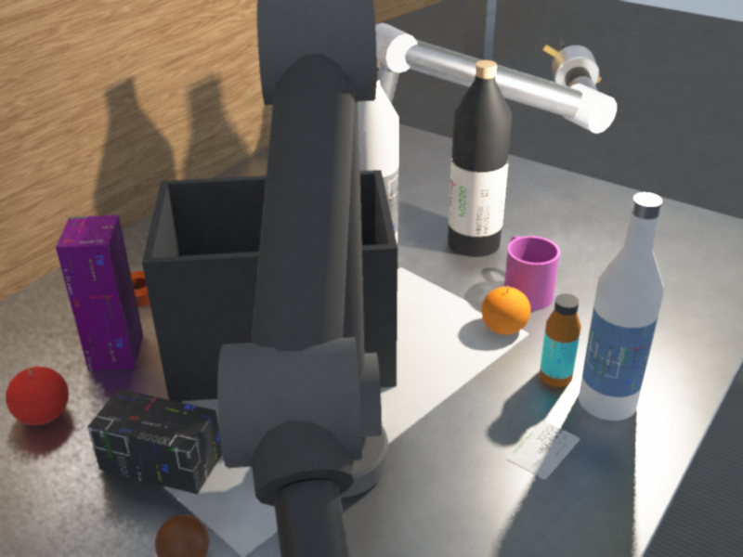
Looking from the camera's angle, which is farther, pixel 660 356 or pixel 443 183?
pixel 443 183

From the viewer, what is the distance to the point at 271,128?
73.7 centimetres

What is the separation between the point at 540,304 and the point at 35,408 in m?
0.71

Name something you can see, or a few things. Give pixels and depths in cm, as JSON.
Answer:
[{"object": "mug", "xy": [532, 275], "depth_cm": 124.8}, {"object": "box", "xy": [100, 291], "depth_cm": 110.8}]

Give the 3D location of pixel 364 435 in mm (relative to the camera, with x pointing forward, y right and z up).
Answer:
(967, -8, -177)

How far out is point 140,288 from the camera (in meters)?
1.34

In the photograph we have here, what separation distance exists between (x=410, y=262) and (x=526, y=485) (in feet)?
1.59

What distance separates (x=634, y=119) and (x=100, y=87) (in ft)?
9.86

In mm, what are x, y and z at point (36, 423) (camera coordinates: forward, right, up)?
(1075, -419, -182)

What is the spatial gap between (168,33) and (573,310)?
0.82 meters

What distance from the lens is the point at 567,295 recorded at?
3.610 ft

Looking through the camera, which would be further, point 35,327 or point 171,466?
point 35,327

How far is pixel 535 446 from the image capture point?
1058 millimetres

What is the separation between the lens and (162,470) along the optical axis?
99.1 cm

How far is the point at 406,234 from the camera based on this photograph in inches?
57.64

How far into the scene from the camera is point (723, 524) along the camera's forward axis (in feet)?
6.61

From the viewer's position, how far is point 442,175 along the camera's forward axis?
64.34 inches

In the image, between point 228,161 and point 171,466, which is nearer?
point 171,466
